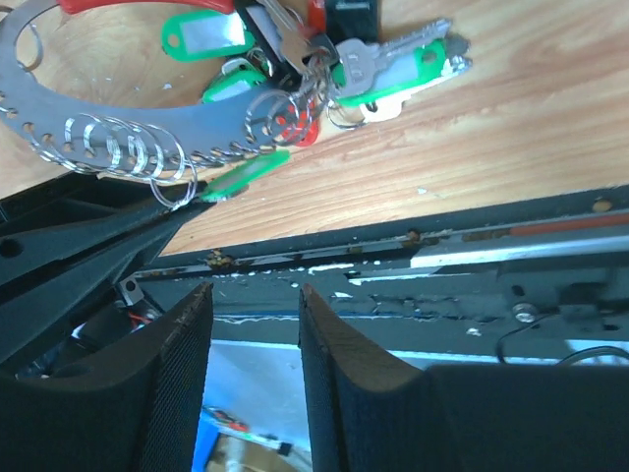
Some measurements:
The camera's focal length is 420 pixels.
The green key at column 225, row 187 is positioned to the gripper's left.
The axial distance from the jaws to the green tag at column 204, row 33 is 11.9 centimetres.
In the photo, the green tag at column 204, row 33 is found to the left of the gripper.
